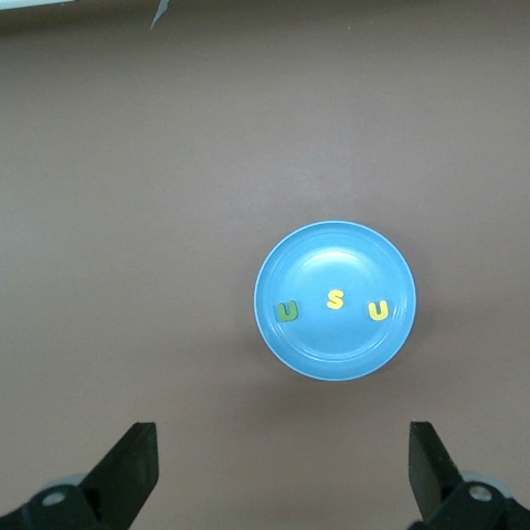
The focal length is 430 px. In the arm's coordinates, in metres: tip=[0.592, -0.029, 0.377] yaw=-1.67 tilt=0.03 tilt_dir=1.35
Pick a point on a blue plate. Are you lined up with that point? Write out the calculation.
Blue plate: at (330, 248)
Going straight down, the gripper lands at: (313, 293)
Offset right in the picture ≈ 0.023 m
Offset up in the picture ≈ 0.056 m
Picture right, in the arm's axes = (cos(yaw), sin(yaw)) = (cos(-1.67), sin(-1.67)) = (-0.099, -0.995)
Picture up, in the arm's axes = (-sin(yaw), cos(yaw)) = (0.995, -0.099)
Move = offset right × picture right + offset up × picture up = 0.023 × (-0.099, -0.995) + 0.056 × (0.995, -0.099) = (0.053, -0.028) m
Goal = tip + move = (0.592, -0.029) + (0.053, -0.028) = (0.645, -0.057) m
Distance to move = √(0.053² + (-0.028)²) = 0.060 m
Lined up (within 0.02 m)? 0.060 ≥ 0.02, so no
